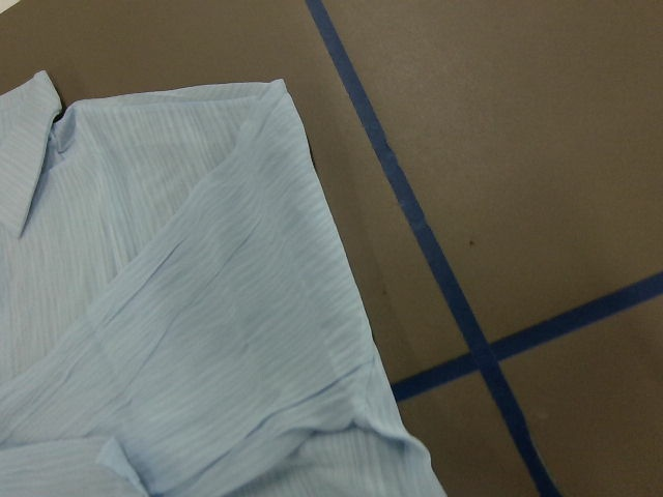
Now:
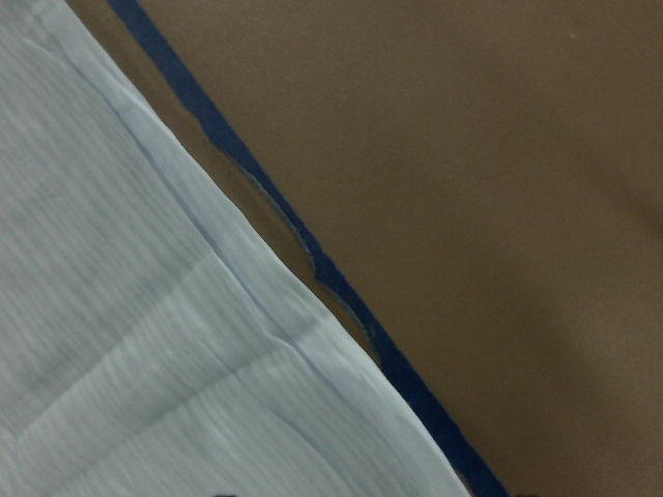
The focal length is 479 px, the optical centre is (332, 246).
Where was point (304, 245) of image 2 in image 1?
out of view
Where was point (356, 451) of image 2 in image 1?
out of view
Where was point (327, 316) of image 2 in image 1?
out of view
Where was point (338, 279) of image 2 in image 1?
out of view
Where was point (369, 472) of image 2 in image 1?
out of view
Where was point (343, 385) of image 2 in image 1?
out of view
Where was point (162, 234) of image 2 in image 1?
out of view
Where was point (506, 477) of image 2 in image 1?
out of view
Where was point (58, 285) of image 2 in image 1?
out of view
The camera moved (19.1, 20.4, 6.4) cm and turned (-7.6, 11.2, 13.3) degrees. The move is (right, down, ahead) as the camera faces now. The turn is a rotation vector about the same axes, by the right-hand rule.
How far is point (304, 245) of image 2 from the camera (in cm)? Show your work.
In image 1: out of view, so can't triangulate
Depth ≈ 17.9 cm
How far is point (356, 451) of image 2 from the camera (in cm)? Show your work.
In image 1: out of view, so can't triangulate
Depth ≈ 17.4 cm
